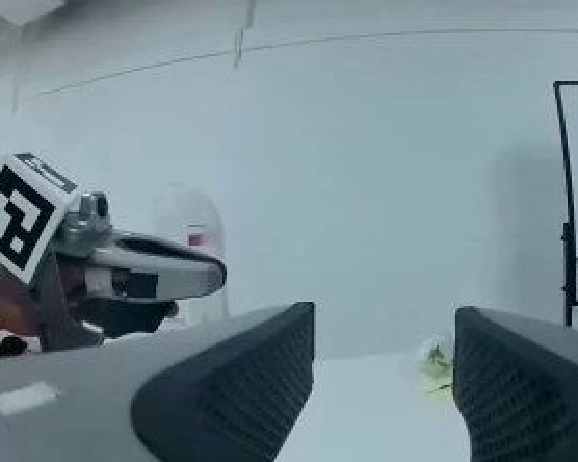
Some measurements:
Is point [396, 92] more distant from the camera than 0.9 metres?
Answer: Yes
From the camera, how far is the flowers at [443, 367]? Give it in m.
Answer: About 0.77 metres from the camera.
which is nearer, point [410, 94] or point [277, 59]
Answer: Point [410, 94], it seems.
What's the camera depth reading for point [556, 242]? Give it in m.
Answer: Estimated at 1.10 metres.
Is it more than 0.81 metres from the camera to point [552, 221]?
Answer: Yes
